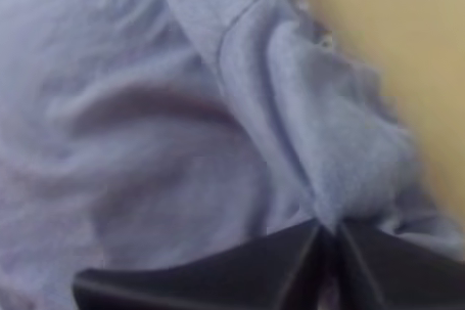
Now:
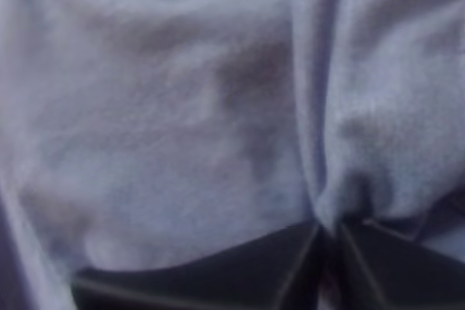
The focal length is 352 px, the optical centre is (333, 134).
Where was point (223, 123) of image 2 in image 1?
[98, 244]
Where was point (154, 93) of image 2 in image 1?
[59, 225]
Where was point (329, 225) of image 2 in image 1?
on the gripper
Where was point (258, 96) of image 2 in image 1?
[113, 227]
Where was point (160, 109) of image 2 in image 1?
[64, 235]
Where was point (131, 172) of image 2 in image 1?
[54, 274]
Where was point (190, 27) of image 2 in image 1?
[71, 182]
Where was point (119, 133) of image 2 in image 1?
[43, 250]
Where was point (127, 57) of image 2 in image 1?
[40, 202]
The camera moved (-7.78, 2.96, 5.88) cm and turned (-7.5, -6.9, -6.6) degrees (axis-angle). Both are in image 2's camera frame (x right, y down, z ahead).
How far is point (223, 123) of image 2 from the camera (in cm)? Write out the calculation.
In image 1: (98, 244)
Lens distortion: too large to triangulate
Estimated depth ≈ 12.1 cm
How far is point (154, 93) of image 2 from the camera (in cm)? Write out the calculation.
In image 1: (59, 225)
Lens distortion: too large to triangulate
Estimated depth ≈ 11.9 cm
